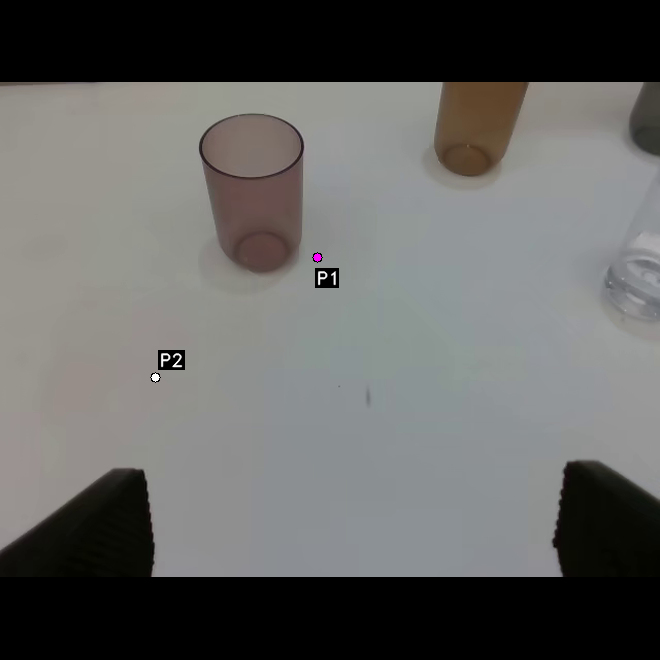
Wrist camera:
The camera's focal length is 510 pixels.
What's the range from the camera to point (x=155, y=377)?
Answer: 31.2 cm
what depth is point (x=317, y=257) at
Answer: 37.7 cm
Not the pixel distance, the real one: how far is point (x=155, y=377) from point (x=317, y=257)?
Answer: 14.2 cm
